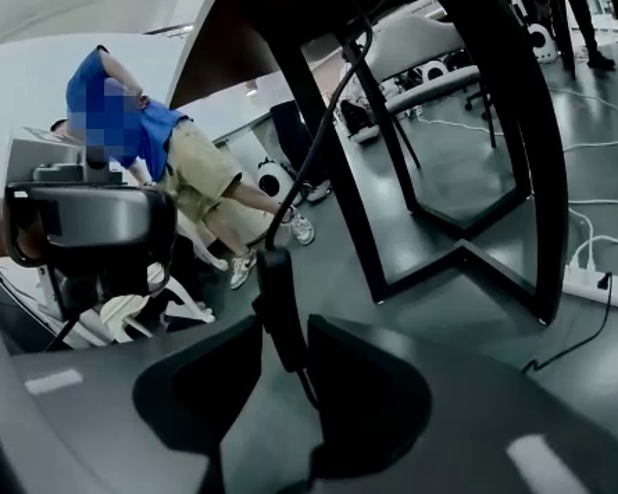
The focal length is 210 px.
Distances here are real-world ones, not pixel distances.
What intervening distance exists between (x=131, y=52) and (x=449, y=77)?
2.485 m

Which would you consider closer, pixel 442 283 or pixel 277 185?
pixel 442 283

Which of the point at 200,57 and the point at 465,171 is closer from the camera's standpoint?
the point at 200,57

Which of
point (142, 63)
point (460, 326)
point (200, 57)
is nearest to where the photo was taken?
point (200, 57)

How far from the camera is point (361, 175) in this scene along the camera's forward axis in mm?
1483

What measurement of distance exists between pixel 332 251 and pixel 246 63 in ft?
2.642

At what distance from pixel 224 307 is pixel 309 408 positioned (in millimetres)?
720

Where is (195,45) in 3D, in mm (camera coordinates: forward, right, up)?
(175, -145, 262)

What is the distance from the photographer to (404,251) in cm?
74.0

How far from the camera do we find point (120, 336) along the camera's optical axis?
0.697m

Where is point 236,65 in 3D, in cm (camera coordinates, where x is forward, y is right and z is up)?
(30.7, -13.6, 35.4)

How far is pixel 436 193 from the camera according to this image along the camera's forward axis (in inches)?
34.17

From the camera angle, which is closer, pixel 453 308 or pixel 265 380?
pixel 453 308

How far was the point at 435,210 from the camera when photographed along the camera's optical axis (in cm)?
71.3

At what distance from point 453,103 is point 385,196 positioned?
59.52 inches

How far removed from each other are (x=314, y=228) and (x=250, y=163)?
92.2cm

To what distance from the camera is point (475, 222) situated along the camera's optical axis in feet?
1.855

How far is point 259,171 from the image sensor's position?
1.556 metres

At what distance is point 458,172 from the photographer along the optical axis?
874 millimetres

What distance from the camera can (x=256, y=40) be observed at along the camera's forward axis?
0.832 feet

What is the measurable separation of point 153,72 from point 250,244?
1861mm

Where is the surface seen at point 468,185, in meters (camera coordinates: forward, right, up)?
(0.775, 0.689, 0.240)

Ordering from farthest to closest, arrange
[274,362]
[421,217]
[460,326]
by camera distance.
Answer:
[421,217]
[274,362]
[460,326]
